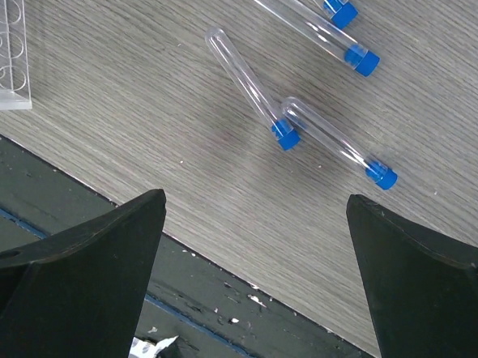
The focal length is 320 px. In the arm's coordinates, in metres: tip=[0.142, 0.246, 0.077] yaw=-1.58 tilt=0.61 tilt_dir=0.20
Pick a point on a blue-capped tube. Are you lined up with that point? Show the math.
Blue-capped tube: pixel (300, 112)
Where the gripper would land if lowered straight down: (270, 164)
Error right in the image: about 0.018 m
Error up in the image: about 0.034 m
Image right, in the arm's axes = (cos(yaw), sin(yaw)) = (cos(-1.58), sin(-1.58)) = (-0.009, -1.000)
Image up, in the arm's axes = (-sin(yaw), cos(yaw)) = (1.000, -0.009)
Move = error right * image right + error up * image up = 0.018 * (-0.009, -1.000) + 0.034 * (1.000, -0.009) = (0.034, -0.018) m
Target = tip + move = (0.142, 0.246) + (0.034, -0.018) = (0.176, 0.228) m
Length of the move = sqrt(0.034^2 + (-0.018)^2) = 0.038 m
Lined up (within 0.02 m)? 0.038 >= 0.02, so no
